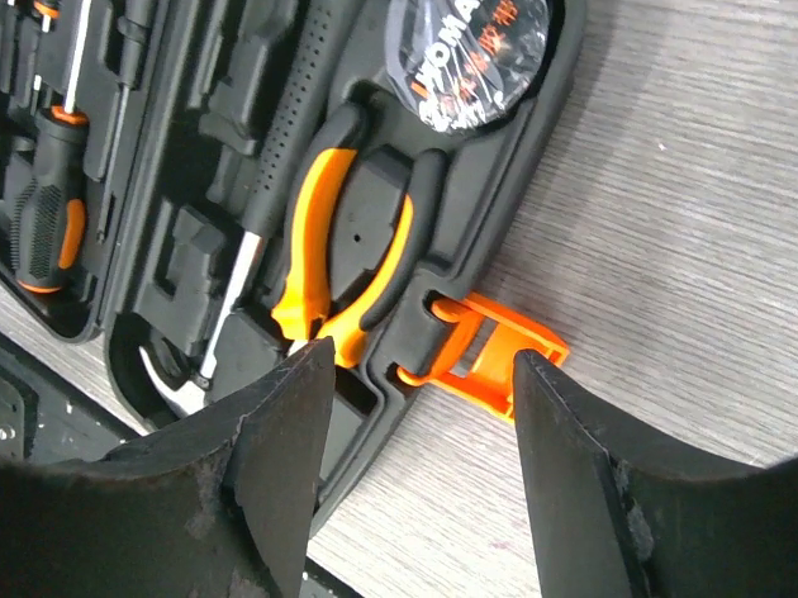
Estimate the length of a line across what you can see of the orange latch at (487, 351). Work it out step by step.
Actual span ≈ 3.6 cm
Opposite edges: (464, 398), (509, 310)
Span in the image = sqrt((509 - 464)^2 + (398 - 310)^2) = 99 px
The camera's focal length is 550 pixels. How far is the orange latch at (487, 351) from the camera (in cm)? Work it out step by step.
Depth = focal length * actual span / span in the image = 550 * 3.6 / 99 = 20.0 cm
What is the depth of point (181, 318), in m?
0.241
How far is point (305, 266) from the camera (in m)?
0.203
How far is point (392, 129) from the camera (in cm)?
19.1
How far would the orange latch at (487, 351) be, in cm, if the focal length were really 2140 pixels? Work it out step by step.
Depth = focal length * actual span / span in the image = 2140 * 3.6 / 99 = 77.8 cm
